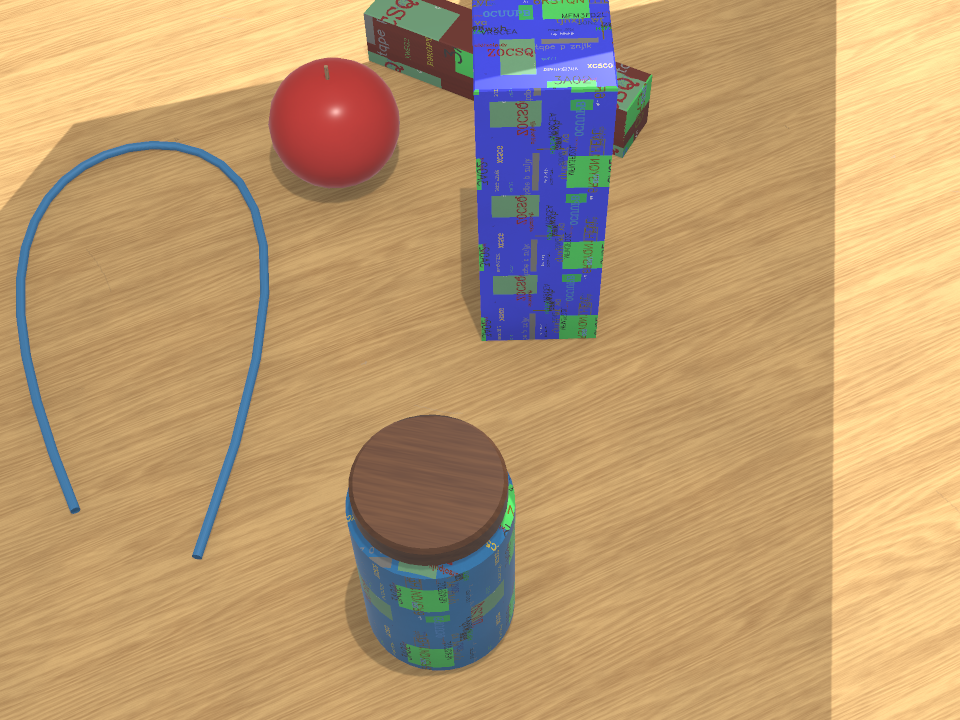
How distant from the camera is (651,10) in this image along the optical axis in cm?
97.1

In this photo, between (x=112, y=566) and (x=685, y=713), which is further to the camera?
(x=112, y=566)

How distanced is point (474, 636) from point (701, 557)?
0.465ft

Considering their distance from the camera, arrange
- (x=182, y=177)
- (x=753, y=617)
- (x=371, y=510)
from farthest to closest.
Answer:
(x=182, y=177) → (x=753, y=617) → (x=371, y=510)

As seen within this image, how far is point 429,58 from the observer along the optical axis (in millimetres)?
910

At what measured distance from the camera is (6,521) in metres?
0.740

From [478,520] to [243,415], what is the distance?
0.770ft

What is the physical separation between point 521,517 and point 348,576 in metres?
0.100

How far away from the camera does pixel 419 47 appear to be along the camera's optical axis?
2.976ft

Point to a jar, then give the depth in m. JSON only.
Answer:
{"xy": [434, 540], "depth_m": 0.579}

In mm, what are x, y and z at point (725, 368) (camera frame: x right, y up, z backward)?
(146, -5, -789)

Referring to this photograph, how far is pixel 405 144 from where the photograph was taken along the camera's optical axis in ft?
2.949

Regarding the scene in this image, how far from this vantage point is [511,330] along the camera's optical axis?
2.608ft

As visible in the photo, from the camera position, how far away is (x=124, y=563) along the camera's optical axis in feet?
2.374

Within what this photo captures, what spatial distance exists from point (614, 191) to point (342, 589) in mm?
326

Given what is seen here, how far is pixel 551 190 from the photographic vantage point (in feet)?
2.274

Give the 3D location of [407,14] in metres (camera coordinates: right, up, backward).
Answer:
(-0.050, 0.237, -0.907)

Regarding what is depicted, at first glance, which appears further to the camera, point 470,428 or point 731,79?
point 731,79
